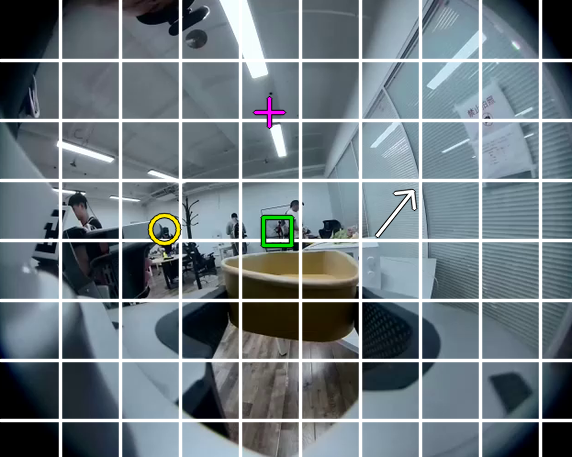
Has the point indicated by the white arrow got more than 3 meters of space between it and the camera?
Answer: No.
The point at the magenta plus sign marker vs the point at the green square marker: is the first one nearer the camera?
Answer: Yes.
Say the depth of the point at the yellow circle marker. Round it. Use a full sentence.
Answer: Measured from the camera, the point at the yellow circle marker is 3.6 meters away.
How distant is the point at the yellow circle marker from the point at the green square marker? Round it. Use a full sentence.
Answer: The point at the green square marker and the point at the yellow circle marker are 3.8 meters apart.
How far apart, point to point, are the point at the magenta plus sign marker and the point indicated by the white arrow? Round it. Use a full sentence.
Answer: The real-world distance between the point at the magenta plus sign marker and the point indicated by the white arrow is approximately 3.6 meters.
